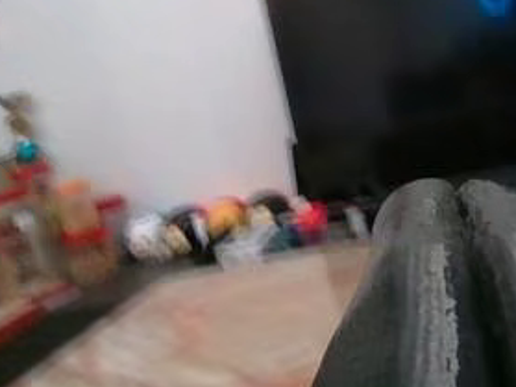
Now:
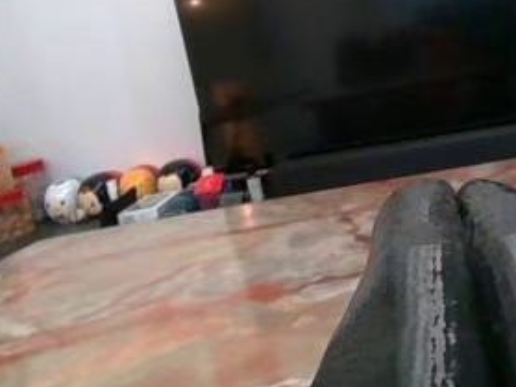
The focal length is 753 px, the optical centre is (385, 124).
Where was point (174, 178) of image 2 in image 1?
[263, 209]
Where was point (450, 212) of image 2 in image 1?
on the gripper
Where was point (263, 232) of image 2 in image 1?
hidden
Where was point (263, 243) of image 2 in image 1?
hidden
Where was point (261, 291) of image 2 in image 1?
out of view
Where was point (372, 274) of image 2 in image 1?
on the gripper
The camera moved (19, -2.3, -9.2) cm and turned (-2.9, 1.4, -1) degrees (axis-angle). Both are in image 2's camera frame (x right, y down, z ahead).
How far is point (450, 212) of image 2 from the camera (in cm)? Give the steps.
In image 1: it moves with the camera, so can't triangulate
Estimated depth ≈ 8.8 cm
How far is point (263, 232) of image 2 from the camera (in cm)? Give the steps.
In image 1: hidden, so can't triangulate
Estimated depth ≈ 84.1 cm
